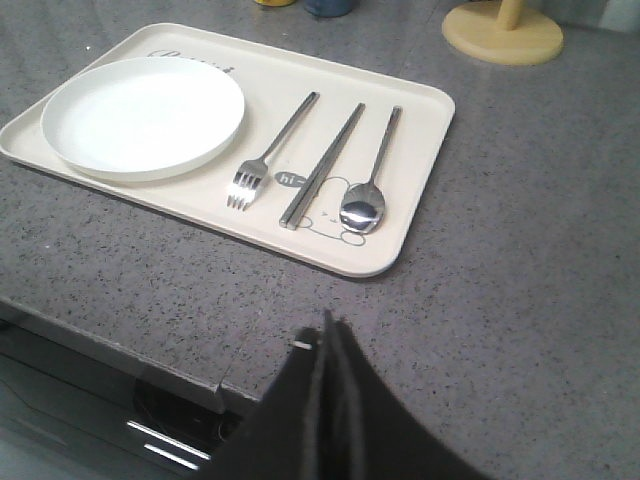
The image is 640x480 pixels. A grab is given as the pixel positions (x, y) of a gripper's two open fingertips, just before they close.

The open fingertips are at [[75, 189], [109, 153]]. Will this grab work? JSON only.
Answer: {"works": true}

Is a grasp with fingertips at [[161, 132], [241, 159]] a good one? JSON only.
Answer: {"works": true}

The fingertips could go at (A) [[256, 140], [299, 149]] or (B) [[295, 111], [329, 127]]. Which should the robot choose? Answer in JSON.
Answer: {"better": "A", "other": "off_balance"}

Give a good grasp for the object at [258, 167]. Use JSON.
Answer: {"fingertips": [[265, 139], [292, 148]]}

